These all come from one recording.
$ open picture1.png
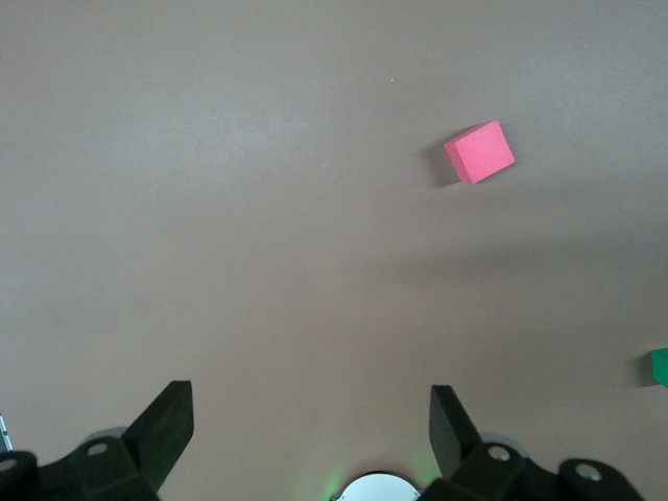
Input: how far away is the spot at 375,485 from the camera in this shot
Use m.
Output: 0.686 m
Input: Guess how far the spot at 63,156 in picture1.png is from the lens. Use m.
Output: 0.593 m
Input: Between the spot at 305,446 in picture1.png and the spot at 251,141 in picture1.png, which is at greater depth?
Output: the spot at 305,446 in picture1.png
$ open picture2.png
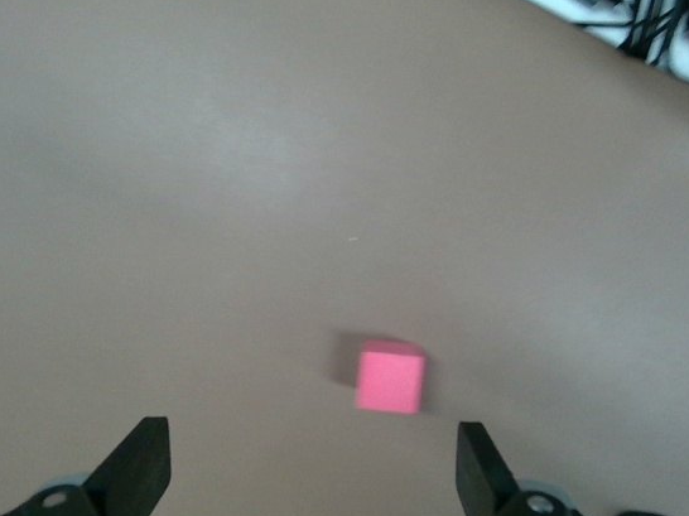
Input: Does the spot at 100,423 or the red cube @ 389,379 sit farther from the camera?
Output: the spot at 100,423
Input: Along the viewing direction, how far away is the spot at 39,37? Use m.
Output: 0.563 m
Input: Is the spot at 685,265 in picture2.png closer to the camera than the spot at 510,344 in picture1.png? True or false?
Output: true
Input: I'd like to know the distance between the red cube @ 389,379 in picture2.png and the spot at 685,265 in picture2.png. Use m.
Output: 0.345 m
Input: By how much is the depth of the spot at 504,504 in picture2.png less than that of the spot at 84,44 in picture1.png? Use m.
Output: 0.446 m
